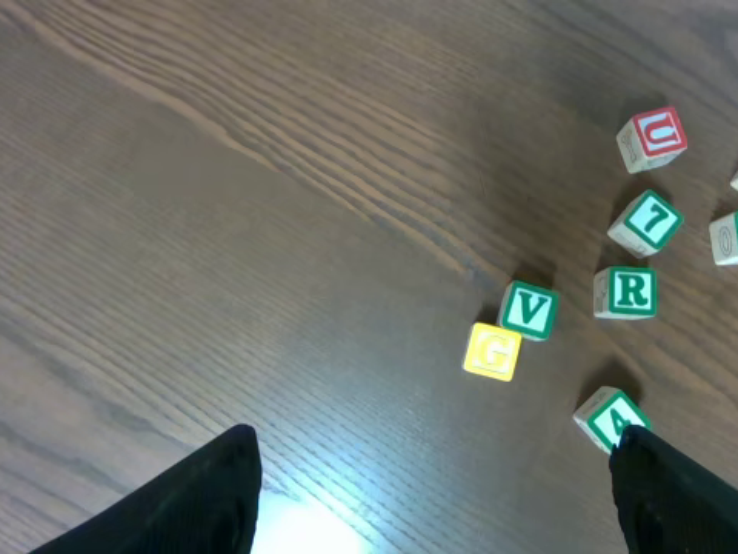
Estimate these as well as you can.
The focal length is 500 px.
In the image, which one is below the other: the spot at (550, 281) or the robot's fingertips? The robot's fingertips appear below the spot at (550, 281) in the image.
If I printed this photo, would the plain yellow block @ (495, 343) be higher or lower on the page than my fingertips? In the photo, the plain yellow block @ (495, 343) appears higher than the fingertips.
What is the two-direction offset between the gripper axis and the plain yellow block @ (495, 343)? Move the gripper 3.9 cm right and 9.8 cm down.
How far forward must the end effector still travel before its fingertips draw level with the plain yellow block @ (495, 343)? Something like 18.5 cm.
